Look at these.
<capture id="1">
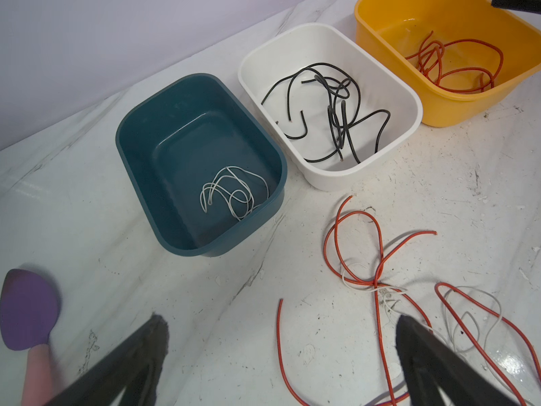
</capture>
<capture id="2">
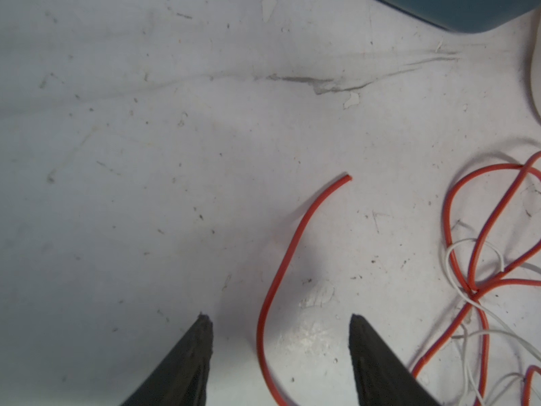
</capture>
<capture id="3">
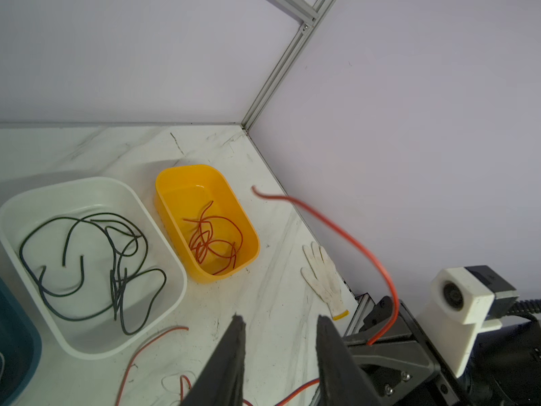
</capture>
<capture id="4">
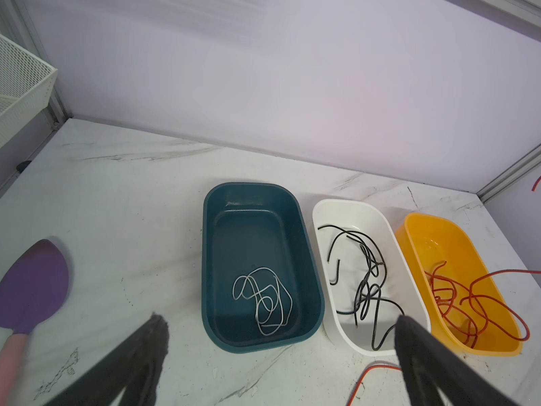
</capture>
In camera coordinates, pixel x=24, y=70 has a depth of 28 cm.
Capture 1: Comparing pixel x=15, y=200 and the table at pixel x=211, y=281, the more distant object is pixel x=15, y=200.
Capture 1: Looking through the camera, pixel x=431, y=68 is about 34 cm away.
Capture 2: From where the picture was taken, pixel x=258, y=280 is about 11 cm away.
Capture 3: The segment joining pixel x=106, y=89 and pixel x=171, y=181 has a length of 22 cm.
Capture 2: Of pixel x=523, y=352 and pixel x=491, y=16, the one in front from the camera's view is pixel x=491, y=16.
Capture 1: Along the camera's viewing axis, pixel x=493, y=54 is 31 cm out.
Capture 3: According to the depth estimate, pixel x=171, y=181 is 52 cm from the camera.
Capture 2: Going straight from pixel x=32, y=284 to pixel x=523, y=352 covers 28 cm.
